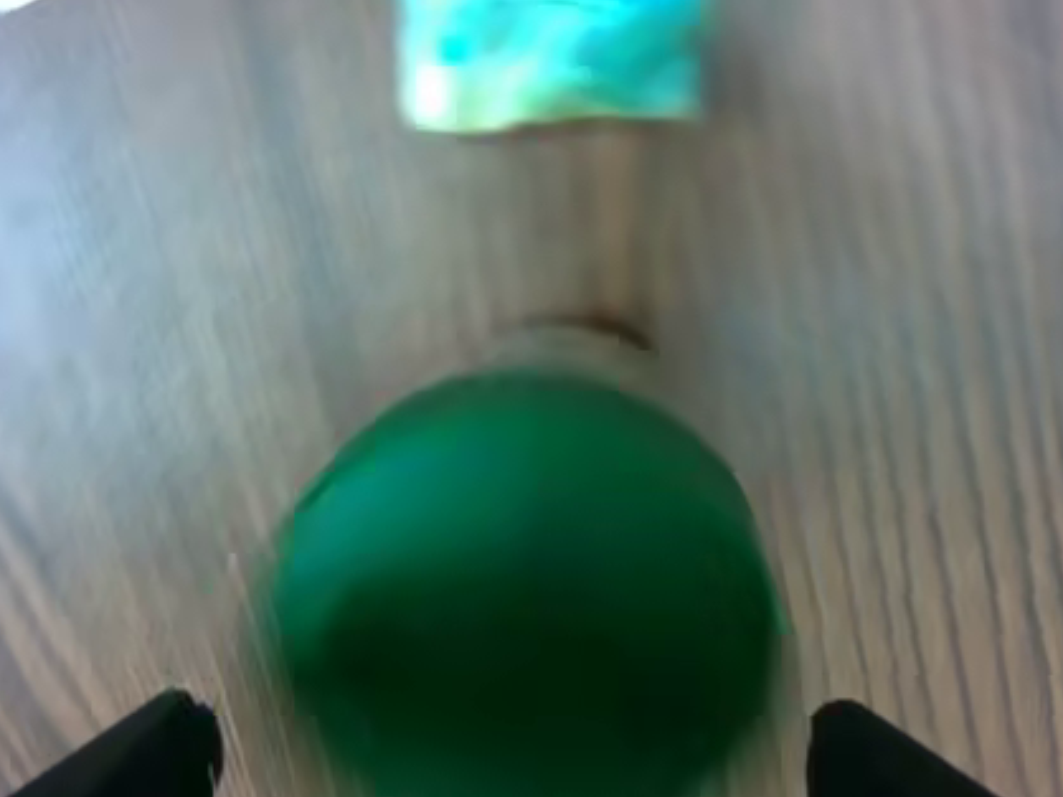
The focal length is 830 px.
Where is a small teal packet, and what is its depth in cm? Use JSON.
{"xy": [518, 52], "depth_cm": 13.5}
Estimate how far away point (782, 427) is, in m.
0.19
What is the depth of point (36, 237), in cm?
18.5
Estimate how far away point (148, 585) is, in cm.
21.1
